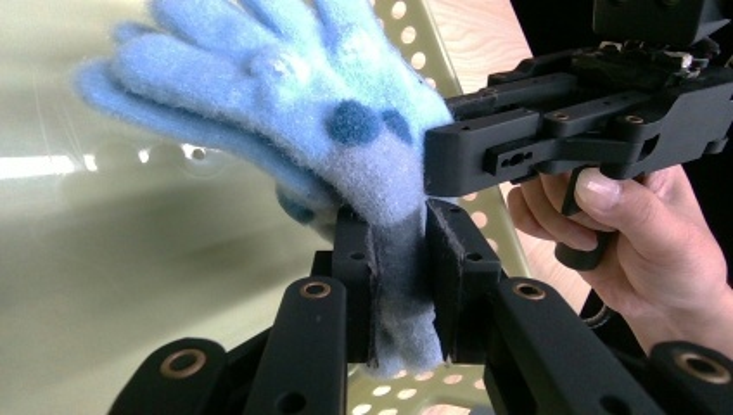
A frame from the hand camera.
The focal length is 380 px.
camera to the point at 163,59 distance pls
(A) 4.4 cm
(B) 8.2 cm
Answer: (B) 8.2 cm
camera to the point at 545,319 distance pls
(A) 3.6 cm
(B) 10.1 cm
(C) 2.2 cm
(D) 6.1 cm
Answer: (D) 6.1 cm
camera to the point at 500,178 distance pls
(A) 100.9 cm
(B) 50.8 cm
(C) 12.8 cm
(D) 25.5 cm
Answer: (C) 12.8 cm
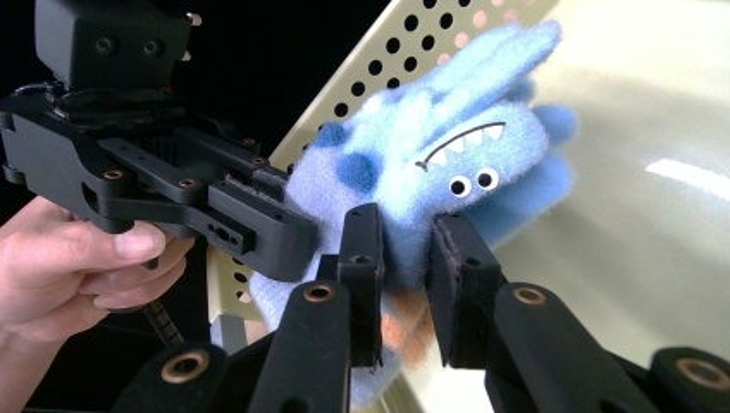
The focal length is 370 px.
camera to the point at 489,291 distance pls
(A) 6.7 cm
(B) 3.5 cm
Answer: (A) 6.7 cm
camera to the point at 426,152 distance pls
(A) 68.2 cm
(B) 34.8 cm
(C) 17.8 cm
(D) 9.1 cm
Answer: (D) 9.1 cm
camera to the point at 302,212 distance pls
(A) 13.4 cm
(B) 23.3 cm
(C) 4.5 cm
(D) 7.7 cm
Answer: (A) 13.4 cm
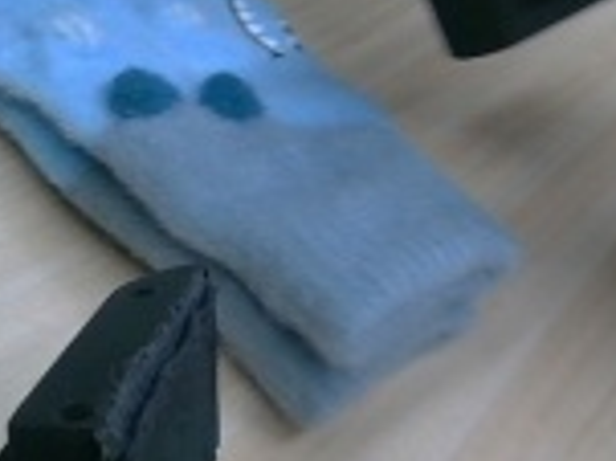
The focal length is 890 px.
camera to the point at 308,79 distance pls
(A) 20.4 cm
(B) 33.6 cm
(C) 12.3 cm
Answer: (A) 20.4 cm
camera to the point at 397,348 distance pls
(A) 10.3 cm
(B) 6.3 cm
(C) 16.9 cm
(D) 27.7 cm
Answer: (C) 16.9 cm
camera to the point at 328,189 distance pls
(A) 5.2 cm
(B) 9.5 cm
(C) 17.4 cm
Answer: (C) 17.4 cm
